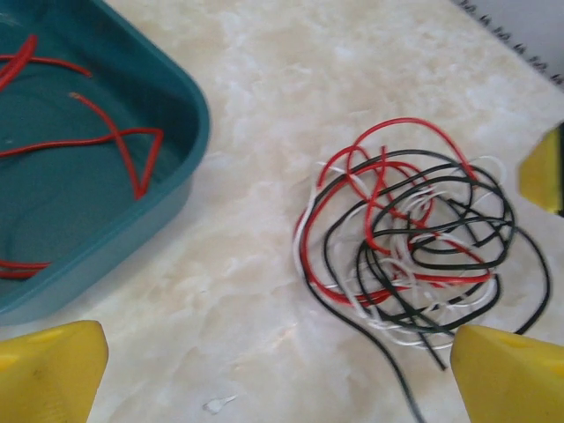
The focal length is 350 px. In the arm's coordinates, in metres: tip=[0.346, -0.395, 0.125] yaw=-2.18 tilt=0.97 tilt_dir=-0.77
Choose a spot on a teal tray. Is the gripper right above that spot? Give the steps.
Teal tray: at (71, 213)
Where the gripper would land: (232, 370)
Error right in the picture ≈ -0.099 m
Error up in the picture ≈ 0.081 m
Picture right, in the arm's axes = (cos(yaw), sin(yaw)) = (cos(-2.18), sin(-2.18)) = (-0.572, -0.820)
Picture up, in the arm's axes = (-sin(yaw), cos(yaw)) = (0.820, -0.572)
Move = error right · picture right + error up · picture up = -0.099 · (-0.572, -0.820) + 0.081 · (0.820, -0.572) = (0.123, 0.035) m
New position = tip + move = (0.346, -0.395) + (0.123, 0.035) = (0.469, -0.360) m
Length of the move = √(0.123² + 0.035²) = 0.128 m
Lined up (within 0.02 m)? 0.128 ≥ 0.02, so no
